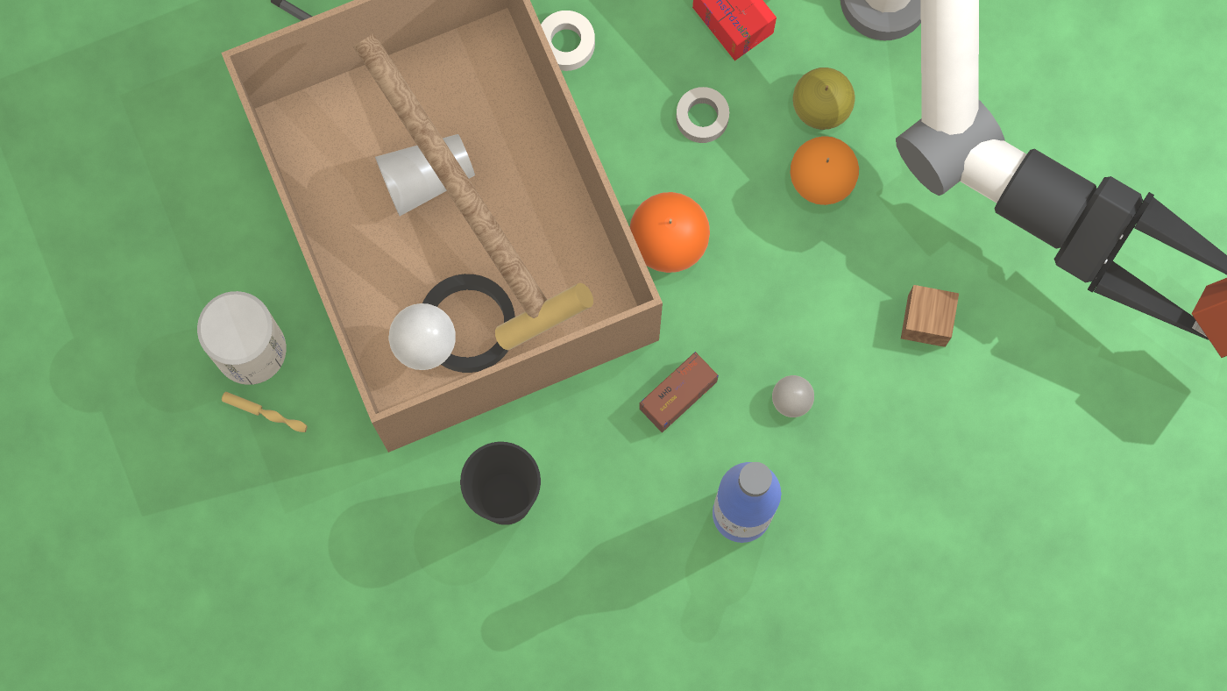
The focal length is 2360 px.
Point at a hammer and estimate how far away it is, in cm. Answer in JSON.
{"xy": [473, 209], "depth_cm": 232.5}
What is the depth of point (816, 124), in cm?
243.7
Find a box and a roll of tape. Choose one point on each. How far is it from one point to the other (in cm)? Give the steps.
Box: at (678, 392), depth ~ 237.7 cm
Roll of tape: at (578, 27), depth ~ 247.6 cm
Offset across the image ~ 39.5 cm
Depth offset = 247.6 - 237.7 = 9.9 cm
Total distance = sqrt(offset across the image**2 + depth offset**2) = sqrt(39.5**2 + 9.9**2) = 40.7 cm
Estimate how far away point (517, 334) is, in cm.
236.2
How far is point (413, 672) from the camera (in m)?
2.35
